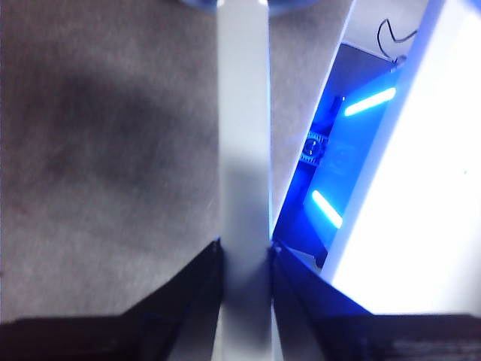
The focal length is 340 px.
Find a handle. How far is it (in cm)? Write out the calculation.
Location: (244, 150)
Edge pixels: (219, 180), (270, 180)
Span in pixels = 270 - 219 = 51 px
Real span ≈ 1.7 cm
Distance = focal length × real span / span in pixels = 340 × 1.7 / 51 = 11.3 cm
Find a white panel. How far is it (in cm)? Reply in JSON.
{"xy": [421, 188], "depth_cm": 22.3}
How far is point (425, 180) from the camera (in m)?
0.222
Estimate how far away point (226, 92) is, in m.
0.112
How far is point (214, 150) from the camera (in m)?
0.210
